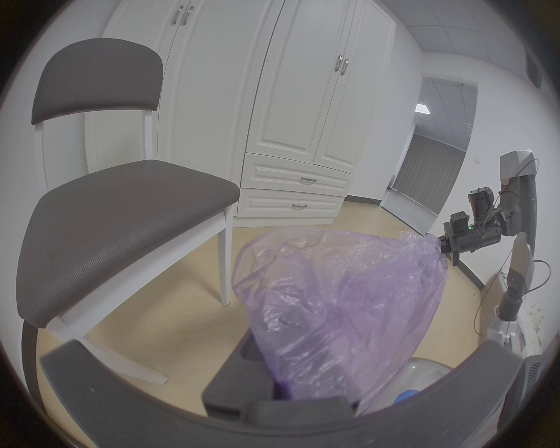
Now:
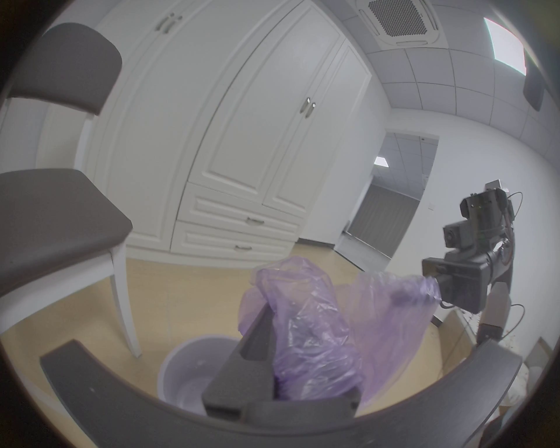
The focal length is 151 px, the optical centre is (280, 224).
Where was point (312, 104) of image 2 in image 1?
[345, 61]
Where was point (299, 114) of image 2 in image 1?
[335, 72]
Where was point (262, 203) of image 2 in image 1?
[313, 162]
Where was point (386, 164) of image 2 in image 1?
[428, 112]
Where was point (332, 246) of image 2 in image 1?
[379, 202]
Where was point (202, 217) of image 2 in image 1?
[262, 182]
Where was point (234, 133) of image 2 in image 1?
[279, 102]
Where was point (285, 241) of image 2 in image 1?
[336, 197]
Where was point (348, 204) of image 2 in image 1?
[392, 157]
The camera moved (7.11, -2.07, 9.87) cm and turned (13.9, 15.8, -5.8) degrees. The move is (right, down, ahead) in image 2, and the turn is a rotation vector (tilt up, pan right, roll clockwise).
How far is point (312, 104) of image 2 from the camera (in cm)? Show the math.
Match in image 1: (345, 61)
Lens distortion: too large to triangulate
Depth ≈ 69.5 cm
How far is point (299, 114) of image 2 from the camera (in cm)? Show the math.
Match in image 1: (335, 72)
Lens distortion: too large to triangulate
Depth ≈ 69.6 cm
